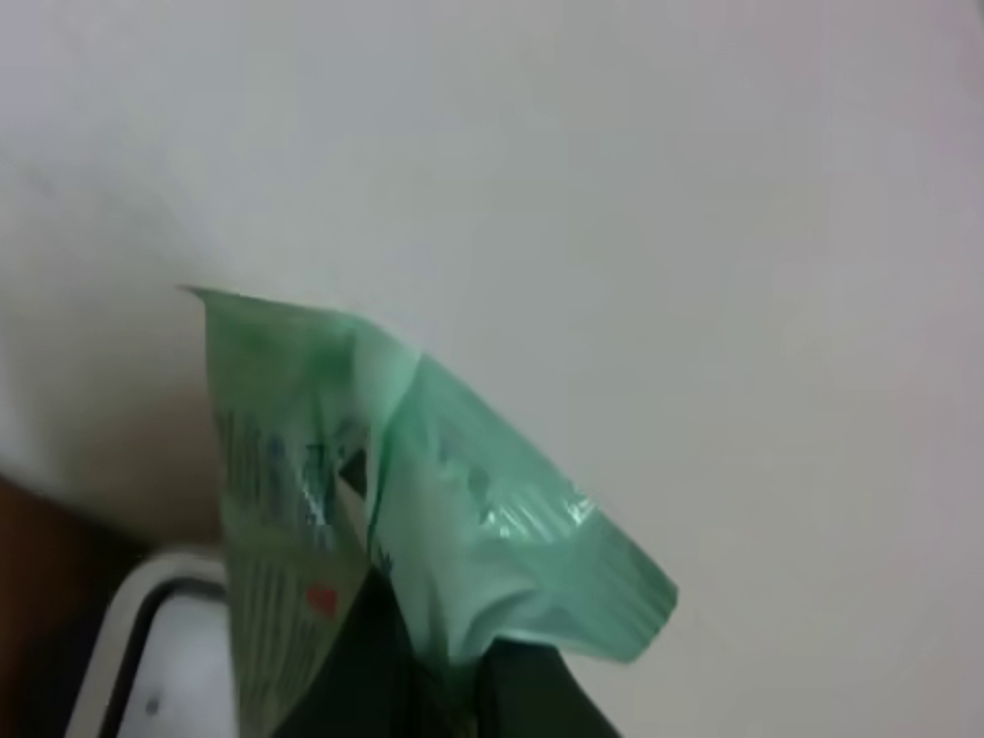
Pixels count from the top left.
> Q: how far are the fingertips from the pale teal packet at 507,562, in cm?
2.1 cm
